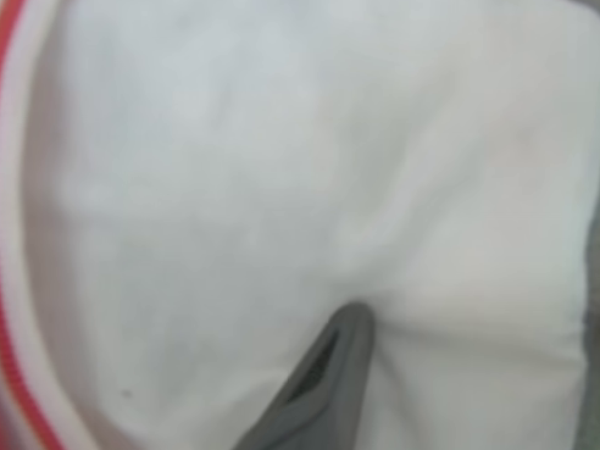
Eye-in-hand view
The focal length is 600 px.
### Checking: how far is point <111, 448> from my camera right now? Tell me briefly.
10.7 cm from the camera.

### Let me know the depth of point <5, 135>. Answer in a sentence.
It's 10.3 cm away.

### Could you check if point <527, 403> is closer to the camera than 4 cm?
No

